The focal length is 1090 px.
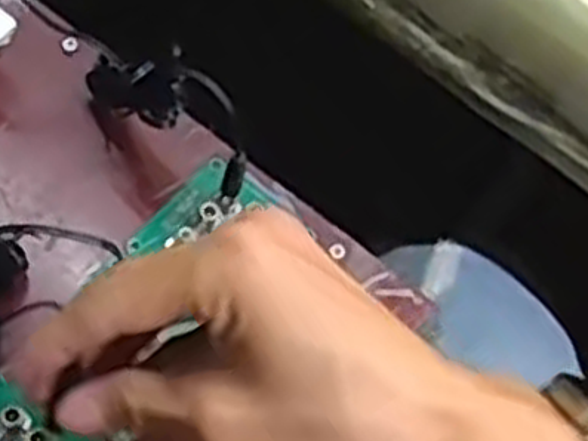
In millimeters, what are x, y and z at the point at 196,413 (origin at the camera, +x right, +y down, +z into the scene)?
(-31, 61, 342)

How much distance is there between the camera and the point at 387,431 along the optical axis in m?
0.331

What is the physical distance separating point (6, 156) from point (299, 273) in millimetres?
219

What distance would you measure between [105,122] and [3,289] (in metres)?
0.106

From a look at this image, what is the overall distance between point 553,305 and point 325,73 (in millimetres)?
176

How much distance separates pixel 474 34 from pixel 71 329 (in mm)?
273

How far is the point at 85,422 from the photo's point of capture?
0.370m

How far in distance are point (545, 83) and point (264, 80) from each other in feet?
0.588

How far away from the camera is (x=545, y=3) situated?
19.98 inches

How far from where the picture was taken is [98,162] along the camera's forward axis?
50.8 cm

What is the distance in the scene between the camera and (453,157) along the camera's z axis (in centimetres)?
59.9

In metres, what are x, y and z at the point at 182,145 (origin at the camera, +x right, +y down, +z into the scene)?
(-0.052, -0.035, 0.512)

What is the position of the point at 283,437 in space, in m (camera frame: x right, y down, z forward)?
(-0.003, 0.066, 0.332)

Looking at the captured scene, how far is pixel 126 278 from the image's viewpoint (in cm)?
34.4

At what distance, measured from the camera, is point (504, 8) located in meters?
0.521

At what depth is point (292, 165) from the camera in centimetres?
66.9

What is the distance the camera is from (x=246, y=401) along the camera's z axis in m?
0.335
